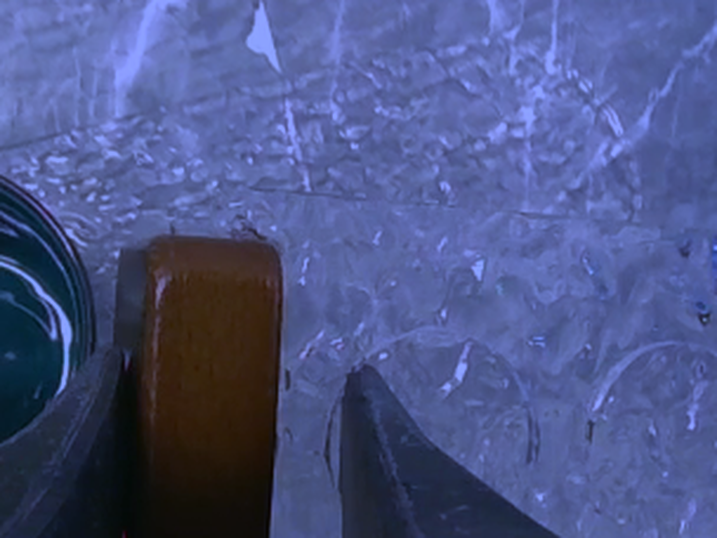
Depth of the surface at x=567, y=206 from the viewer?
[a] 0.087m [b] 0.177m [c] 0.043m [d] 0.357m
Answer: d
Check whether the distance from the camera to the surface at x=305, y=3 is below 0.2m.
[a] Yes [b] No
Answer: b
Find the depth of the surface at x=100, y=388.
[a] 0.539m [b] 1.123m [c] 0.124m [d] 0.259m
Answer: c
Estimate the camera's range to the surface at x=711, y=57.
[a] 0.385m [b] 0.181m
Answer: a
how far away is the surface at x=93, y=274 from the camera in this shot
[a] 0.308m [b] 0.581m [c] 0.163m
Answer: a
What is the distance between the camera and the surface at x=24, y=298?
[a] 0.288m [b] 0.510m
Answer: a
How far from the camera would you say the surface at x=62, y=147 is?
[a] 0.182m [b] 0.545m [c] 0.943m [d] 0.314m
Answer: d
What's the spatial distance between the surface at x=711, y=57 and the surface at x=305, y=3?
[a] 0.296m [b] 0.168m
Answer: b
